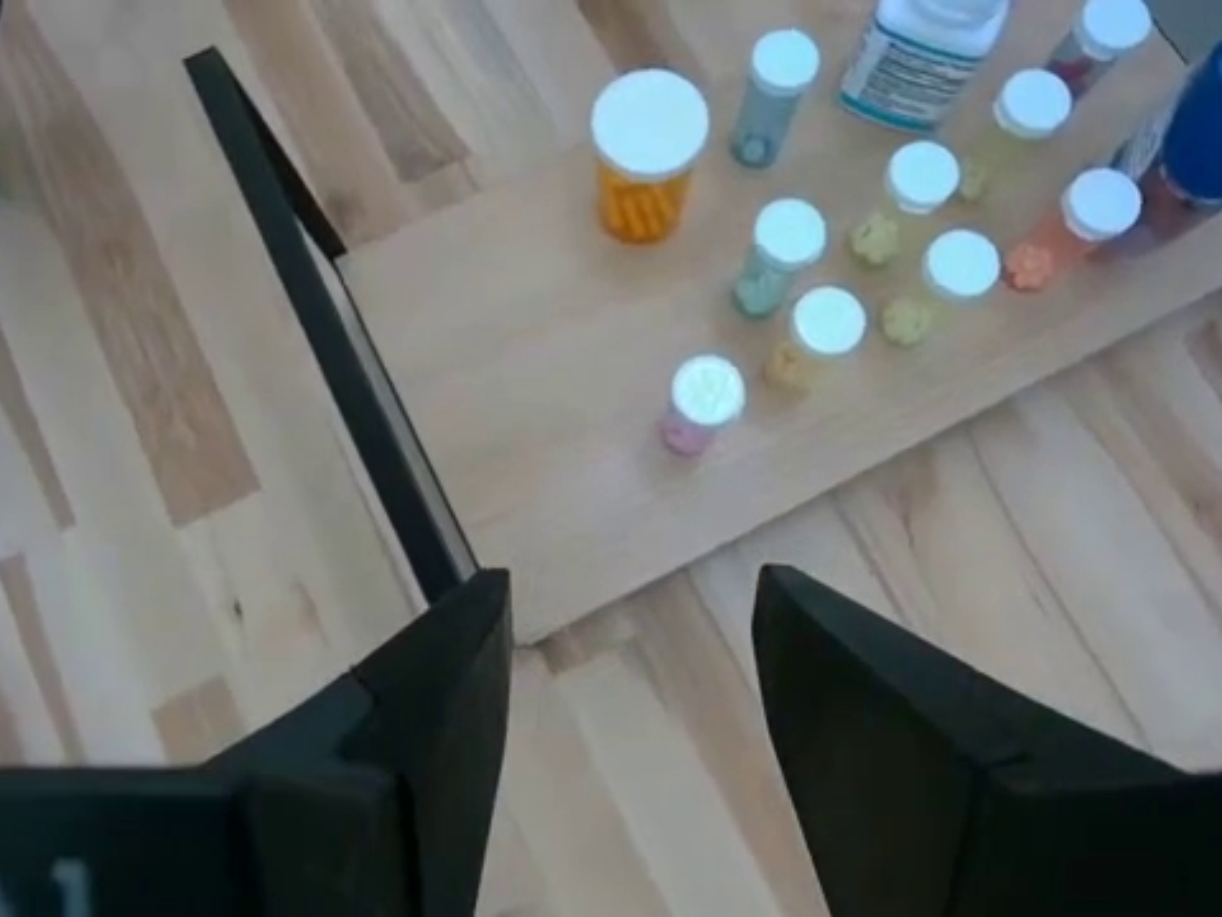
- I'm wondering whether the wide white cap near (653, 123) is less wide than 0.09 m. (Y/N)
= Y
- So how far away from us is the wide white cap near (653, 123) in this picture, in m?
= 0.317
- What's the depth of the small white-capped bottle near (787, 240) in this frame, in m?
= 0.311
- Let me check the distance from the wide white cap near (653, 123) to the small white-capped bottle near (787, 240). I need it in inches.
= 2.7
